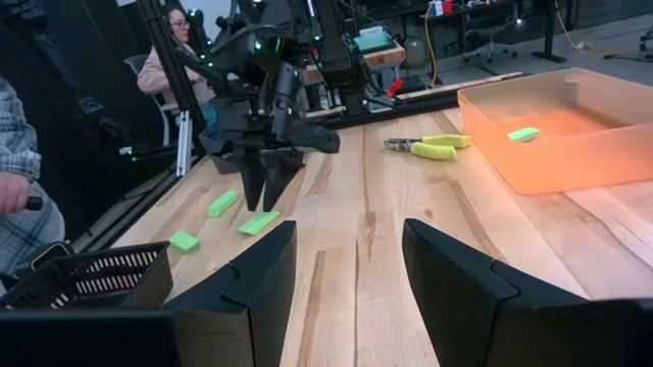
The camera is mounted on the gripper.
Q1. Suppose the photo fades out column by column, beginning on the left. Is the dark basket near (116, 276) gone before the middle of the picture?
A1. Yes

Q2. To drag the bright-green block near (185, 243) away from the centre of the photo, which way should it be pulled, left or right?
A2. Left

